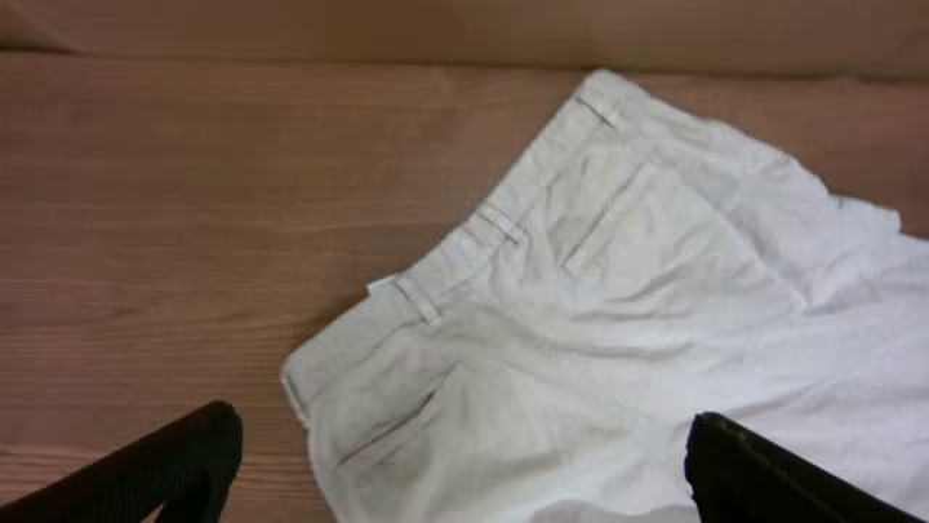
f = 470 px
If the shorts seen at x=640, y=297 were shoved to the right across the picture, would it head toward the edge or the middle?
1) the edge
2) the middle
1) the edge

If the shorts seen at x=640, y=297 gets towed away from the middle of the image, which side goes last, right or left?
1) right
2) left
2) left

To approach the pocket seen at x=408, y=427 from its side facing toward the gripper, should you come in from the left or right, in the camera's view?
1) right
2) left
1) right

